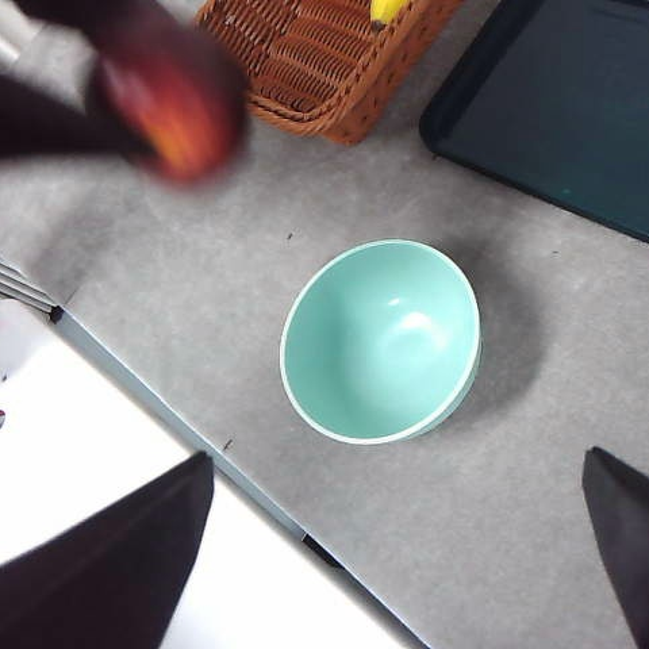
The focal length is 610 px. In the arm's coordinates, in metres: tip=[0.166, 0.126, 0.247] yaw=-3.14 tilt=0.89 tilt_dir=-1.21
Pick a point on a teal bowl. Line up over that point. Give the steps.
Teal bowl: at (380, 348)
Spot straight below the gripper: (571, 560)
Gap right in the image ≈ -0.105 m
Gap up in the image ≈ 0.128 m
Image right, in the arm's axes = (cos(yaw), sin(yaw)) = (cos(-3.14), sin(-3.14)) = (-1.000, -0.002)
Image up, in the arm's axes = (-sin(yaw), cos(yaw)) = (0.002, -1.000)
Move = gap right · image right + gap up · image up = -0.105 · (-1.000, -0.002) + 0.128 · (0.002, -1.000) = (0.105, -0.128) m
Target = tip + move = (0.166, 0.126) + (0.105, -0.128) = (0.271, -0.002) m
Length of the move = √(0.105² + (-0.128)²) = 0.166 m
Lined up before the move (within 0.02 m)? 0.166 ≥ 0.02, so no
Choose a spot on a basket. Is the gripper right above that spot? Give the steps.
Basket: at (326, 75)
Spot straight below the gripper: (571, 560)
Gap right in the image ≈ -0.147 m
Gap up in the image ≈ 0.365 m
Image right, in the arm's axes = (cos(yaw), sin(yaw)) = (cos(-3.14), sin(-3.14)) = (-1.000, -0.002)
Image up, in the arm's axes = (-sin(yaw), cos(yaw)) = (0.002, -1.000)
Move = gap right · image right + gap up · image up = -0.147 · (-1.000, -0.002) + 0.365 · (0.002, -1.000) = (0.148, -0.365) m
Target = tip + move = (0.166, 0.126) + (0.148, -0.365) = (0.314, -0.239) m
Length of the move = √(0.148² + (-0.365)²) = 0.394 m
Lined up (within 0.02 m)? 0.394 ≥ 0.02, so no
